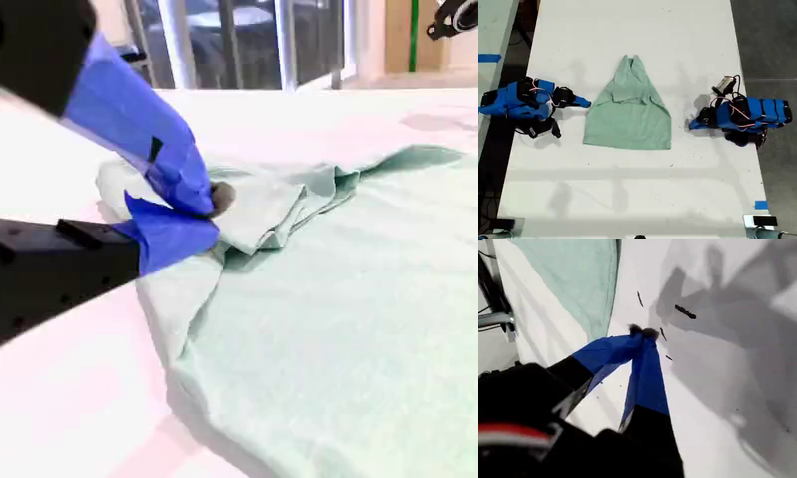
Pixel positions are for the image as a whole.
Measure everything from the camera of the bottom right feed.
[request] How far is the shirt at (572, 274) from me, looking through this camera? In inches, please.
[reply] 10.5 in
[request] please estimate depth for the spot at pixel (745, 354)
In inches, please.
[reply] 5.6 in
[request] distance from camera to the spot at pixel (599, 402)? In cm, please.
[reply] 33.8 cm
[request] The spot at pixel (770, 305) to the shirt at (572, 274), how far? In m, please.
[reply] 0.207 m
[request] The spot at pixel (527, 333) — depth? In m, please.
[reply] 0.508 m
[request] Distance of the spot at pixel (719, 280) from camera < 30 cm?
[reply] yes
